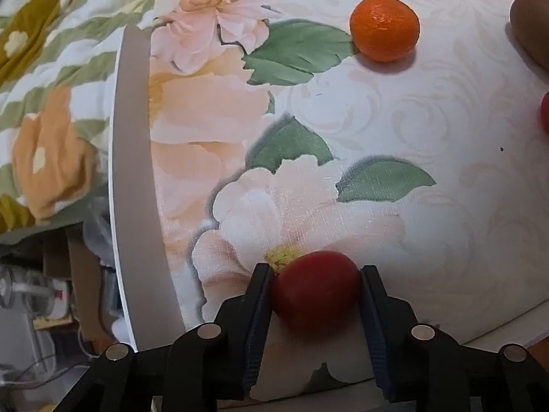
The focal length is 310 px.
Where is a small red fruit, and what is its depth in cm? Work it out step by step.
Position in the image: (317, 291)
Edge pixels: (273, 300), (360, 286)
Apparent span = √((360 − 273)² + (300 − 286)²) = 88 px
True span ≈ 3.1 cm
Depth = focal length × true span / apparent span = 310 × 3.1 / 88 = 10.9 cm
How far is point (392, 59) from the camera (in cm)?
14.4
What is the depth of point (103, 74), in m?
0.397
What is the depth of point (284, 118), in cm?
14.7
